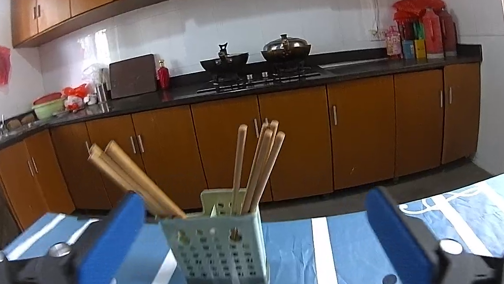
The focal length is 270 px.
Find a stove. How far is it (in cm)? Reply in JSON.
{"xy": [277, 75], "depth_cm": 161.2}
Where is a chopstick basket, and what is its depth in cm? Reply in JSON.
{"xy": [218, 249], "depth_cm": 32.6}
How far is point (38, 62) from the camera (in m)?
2.008
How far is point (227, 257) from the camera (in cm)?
32.9
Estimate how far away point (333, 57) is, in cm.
195.5
